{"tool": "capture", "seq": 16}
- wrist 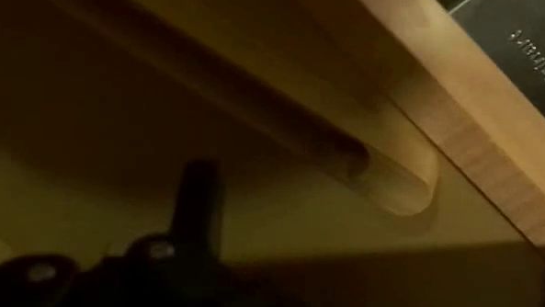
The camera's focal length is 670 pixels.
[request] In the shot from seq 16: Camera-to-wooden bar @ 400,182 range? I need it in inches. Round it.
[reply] 10 inches
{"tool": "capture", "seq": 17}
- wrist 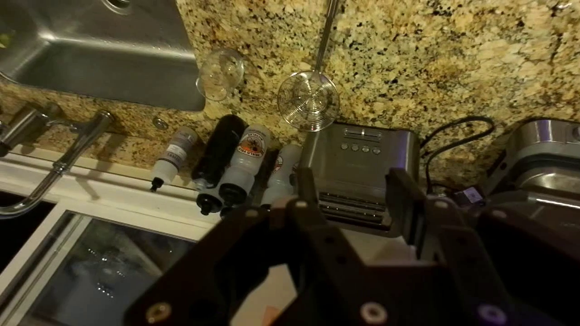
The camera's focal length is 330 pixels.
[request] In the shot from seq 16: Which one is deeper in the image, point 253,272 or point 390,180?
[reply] Point 253,272
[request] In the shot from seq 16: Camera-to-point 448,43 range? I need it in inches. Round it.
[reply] 10 inches
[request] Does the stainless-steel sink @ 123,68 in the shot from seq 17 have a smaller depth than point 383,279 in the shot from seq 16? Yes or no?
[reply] No
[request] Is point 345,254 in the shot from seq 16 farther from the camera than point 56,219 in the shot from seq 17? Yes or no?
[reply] No
